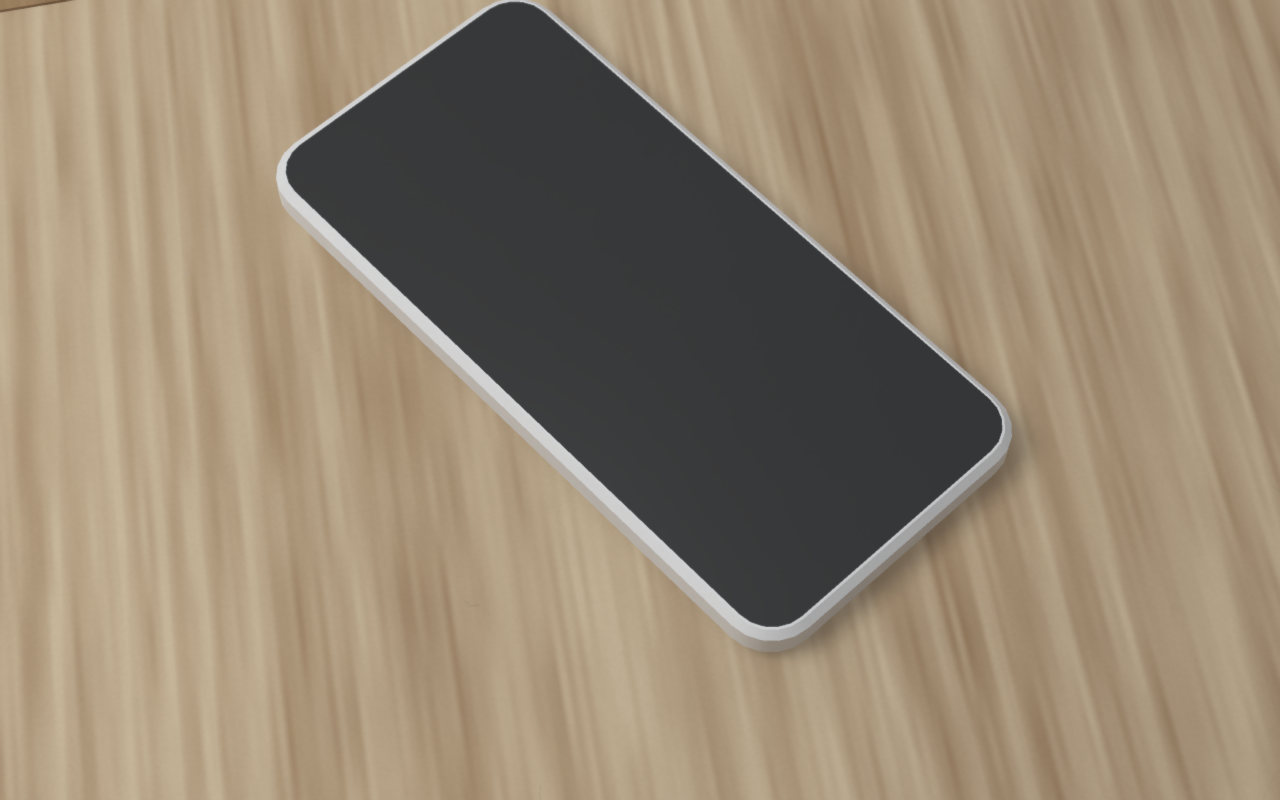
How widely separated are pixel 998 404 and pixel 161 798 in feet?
0.568

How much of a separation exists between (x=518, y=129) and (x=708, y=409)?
7.5 centimetres

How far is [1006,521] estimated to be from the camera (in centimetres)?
50.2

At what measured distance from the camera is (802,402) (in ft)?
1.656

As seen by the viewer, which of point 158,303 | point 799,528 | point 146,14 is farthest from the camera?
point 146,14

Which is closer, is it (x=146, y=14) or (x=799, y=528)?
(x=799, y=528)

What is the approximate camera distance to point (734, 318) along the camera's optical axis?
51.4 centimetres

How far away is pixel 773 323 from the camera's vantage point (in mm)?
514

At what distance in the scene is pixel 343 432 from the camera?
0.509 meters

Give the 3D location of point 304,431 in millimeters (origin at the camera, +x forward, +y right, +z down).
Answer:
(509, -65, 6)

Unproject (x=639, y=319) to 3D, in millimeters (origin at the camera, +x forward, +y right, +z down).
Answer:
(513, 0, -16)

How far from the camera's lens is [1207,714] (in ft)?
1.585

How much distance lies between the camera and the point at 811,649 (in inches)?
19.22

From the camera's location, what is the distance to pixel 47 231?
531 millimetres

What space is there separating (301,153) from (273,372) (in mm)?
47

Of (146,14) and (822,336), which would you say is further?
(146,14)

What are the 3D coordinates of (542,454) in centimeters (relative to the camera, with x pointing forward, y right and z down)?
(50.5, -1.9, 1.0)

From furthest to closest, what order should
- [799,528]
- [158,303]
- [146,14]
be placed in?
[146,14] → [158,303] → [799,528]

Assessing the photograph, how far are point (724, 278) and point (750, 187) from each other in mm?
23

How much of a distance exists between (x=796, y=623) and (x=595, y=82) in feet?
0.418

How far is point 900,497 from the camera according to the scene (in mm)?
495
